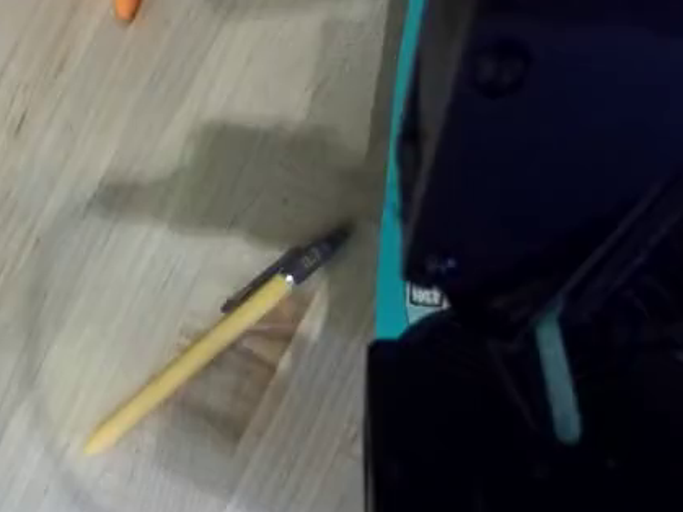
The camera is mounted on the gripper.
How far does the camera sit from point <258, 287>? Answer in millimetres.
Close to 261 millimetres.

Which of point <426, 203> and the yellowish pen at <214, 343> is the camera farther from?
The yellowish pen at <214, 343> is farther.

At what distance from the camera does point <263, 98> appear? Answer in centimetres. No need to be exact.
Looks like 27 centimetres.

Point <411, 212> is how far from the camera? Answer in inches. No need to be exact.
Depth: 5 inches.

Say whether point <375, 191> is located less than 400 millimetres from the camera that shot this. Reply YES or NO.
YES

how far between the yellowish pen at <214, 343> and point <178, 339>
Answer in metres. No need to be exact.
Straight line: 0.02 metres.

